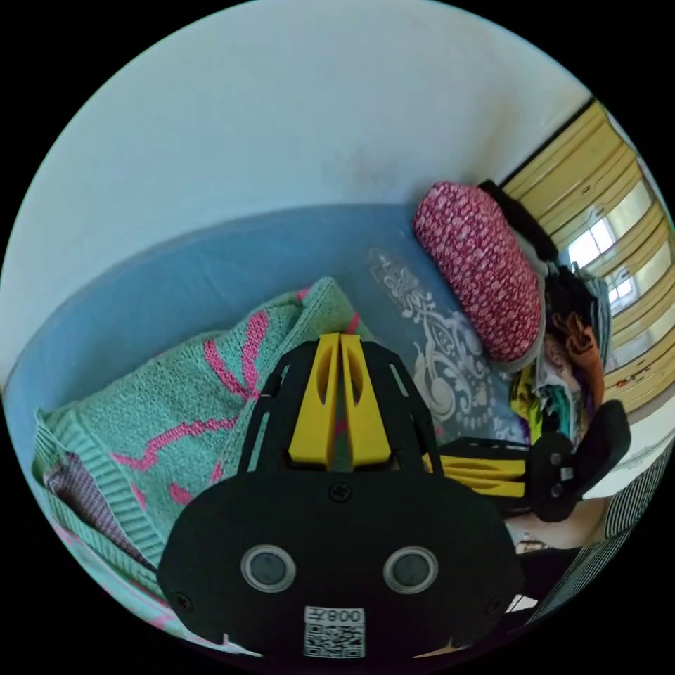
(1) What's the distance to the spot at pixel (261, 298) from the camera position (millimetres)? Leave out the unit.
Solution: 232
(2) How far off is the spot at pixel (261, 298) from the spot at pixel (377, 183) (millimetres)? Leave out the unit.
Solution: 414
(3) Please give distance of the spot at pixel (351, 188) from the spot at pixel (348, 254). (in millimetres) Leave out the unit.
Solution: 190
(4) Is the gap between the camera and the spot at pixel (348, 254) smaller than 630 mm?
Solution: yes
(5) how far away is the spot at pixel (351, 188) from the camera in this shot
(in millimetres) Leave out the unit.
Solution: 358
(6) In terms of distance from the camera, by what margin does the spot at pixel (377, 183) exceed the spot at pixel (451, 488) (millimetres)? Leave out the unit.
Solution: 340
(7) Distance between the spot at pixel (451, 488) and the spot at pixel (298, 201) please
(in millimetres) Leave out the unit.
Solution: 431
